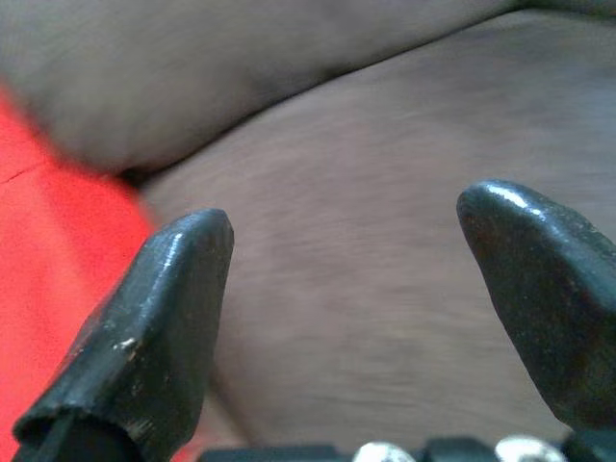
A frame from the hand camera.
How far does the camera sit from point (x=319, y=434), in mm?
Approx. 170 millimetres.
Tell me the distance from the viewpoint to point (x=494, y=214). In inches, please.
Approx. 3 inches.
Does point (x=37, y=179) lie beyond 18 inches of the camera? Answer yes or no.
No.
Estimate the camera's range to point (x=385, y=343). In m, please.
Approx. 0.17 metres.
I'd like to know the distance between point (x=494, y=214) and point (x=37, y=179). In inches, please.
Approx. 10 inches.
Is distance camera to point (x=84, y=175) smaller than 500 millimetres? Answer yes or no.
Yes.
